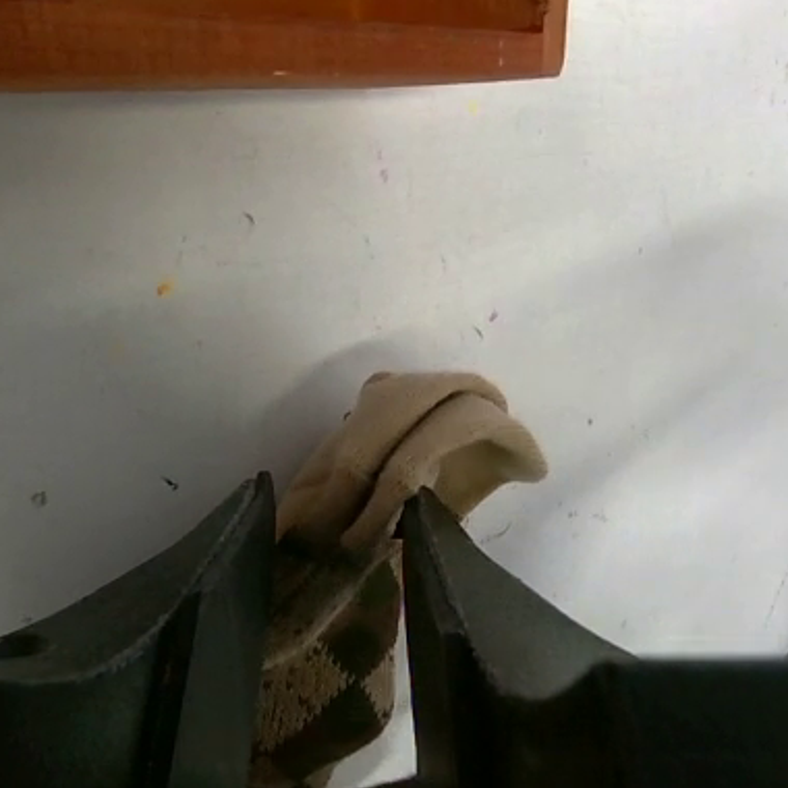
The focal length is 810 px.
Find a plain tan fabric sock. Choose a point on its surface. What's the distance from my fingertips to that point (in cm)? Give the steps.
Where the fingertips would meet: at (337, 500), depth ≈ 14.9 cm
Plain tan fabric sock: at (421, 430), depth ≈ 16.9 cm
Ahead = object depth - fingertip depth = 16.9 - 14.9 = 2.0 cm
Right of the fingertips ≈ 1.7 cm
Down from the fingertips ≈ -1.2 cm
Distance = √(ahead² + right² + down²) = √(2.0² + 1.7² + (-1.2)²) = 2.9 cm
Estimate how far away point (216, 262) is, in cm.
15.5
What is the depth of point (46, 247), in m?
0.132
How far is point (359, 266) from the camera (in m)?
0.179
